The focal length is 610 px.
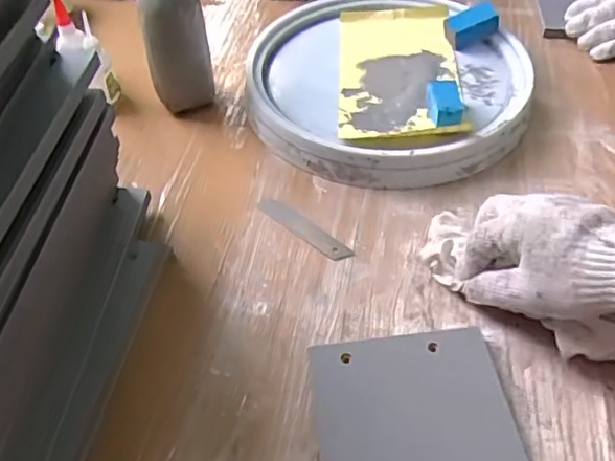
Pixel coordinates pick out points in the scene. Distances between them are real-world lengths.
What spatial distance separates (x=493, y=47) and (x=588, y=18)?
0.127 meters

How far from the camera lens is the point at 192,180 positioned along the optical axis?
0.579 m

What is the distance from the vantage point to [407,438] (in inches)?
15.87

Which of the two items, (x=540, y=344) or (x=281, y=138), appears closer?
(x=540, y=344)

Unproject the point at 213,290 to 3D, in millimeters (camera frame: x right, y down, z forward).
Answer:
(-76, 49, 496)

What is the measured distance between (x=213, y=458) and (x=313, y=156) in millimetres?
285

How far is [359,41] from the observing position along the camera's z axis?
69.5cm

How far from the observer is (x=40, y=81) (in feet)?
1.404

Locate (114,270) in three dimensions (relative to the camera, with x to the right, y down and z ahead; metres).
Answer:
(-0.160, 0.033, 0.505)

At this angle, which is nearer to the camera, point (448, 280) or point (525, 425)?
point (525, 425)

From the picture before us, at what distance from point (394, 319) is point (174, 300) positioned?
179mm

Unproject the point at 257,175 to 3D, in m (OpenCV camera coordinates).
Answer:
(-0.048, -0.053, 0.589)

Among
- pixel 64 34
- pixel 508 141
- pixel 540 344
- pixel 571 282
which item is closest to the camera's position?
pixel 571 282

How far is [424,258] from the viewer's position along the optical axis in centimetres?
50.1

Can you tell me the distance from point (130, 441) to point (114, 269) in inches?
5.41

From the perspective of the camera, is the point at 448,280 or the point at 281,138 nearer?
the point at 448,280

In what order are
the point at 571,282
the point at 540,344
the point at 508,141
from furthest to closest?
the point at 508,141, the point at 540,344, the point at 571,282

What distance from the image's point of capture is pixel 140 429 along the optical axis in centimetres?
46.1

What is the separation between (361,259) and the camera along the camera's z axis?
1.675 feet

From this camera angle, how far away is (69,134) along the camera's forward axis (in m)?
0.448

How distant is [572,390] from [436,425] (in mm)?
103

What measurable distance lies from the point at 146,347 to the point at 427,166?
28.7 centimetres

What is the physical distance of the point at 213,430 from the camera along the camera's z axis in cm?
41.7
